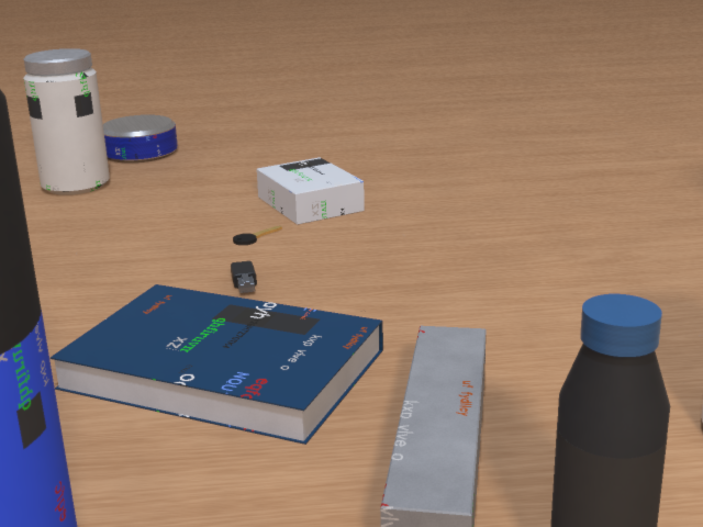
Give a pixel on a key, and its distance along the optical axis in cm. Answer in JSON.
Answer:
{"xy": [253, 237], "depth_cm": 83.7}

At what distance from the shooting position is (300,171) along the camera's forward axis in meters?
0.920

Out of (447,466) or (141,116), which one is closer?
(447,466)

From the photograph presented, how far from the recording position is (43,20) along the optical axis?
6.896 feet

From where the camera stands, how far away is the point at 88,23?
6.674 ft

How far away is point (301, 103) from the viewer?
4.276 feet

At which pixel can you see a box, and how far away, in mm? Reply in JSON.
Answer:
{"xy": [310, 190], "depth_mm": 868}

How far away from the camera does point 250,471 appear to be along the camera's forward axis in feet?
1.716

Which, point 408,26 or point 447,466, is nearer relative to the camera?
point 447,466

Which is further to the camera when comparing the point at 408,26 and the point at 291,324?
the point at 408,26

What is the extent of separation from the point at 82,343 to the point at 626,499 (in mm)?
362

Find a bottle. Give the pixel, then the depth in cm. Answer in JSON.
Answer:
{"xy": [612, 419], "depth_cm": 38.3}

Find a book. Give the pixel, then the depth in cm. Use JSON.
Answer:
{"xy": [223, 360], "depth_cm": 59.2}

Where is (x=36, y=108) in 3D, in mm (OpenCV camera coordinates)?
(-305, -151, 937)

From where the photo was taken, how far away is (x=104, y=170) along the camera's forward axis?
0.985 meters

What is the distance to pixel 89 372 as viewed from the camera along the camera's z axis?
1.951ft

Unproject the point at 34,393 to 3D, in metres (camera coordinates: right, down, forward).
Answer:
(-0.111, 0.046, 0.339)

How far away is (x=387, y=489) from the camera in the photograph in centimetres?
44.6

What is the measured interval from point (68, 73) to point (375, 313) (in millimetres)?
426

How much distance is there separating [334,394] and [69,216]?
434mm

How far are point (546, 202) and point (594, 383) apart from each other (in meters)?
0.540
